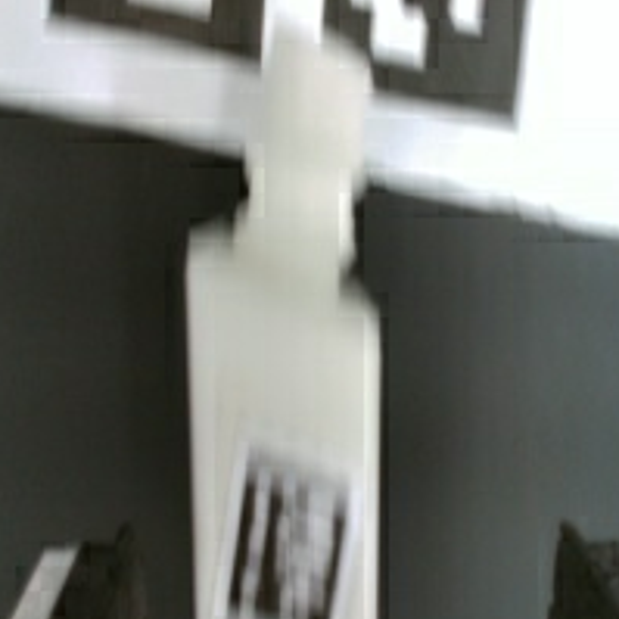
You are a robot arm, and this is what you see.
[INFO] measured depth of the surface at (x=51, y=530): 128 mm
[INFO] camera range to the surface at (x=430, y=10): 117 mm
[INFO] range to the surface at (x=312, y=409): 92 mm
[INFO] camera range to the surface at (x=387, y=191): 121 mm
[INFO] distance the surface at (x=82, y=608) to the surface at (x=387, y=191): 83 mm
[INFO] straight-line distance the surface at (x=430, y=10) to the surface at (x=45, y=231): 97 mm
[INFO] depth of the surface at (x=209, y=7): 116 mm
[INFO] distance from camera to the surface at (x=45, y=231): 121 mm
